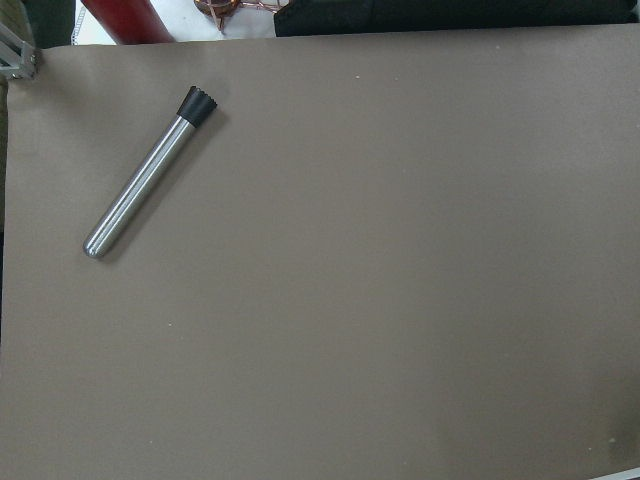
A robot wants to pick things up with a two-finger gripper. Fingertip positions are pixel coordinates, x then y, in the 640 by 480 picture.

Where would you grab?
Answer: [[135, 164], [167, 186]]

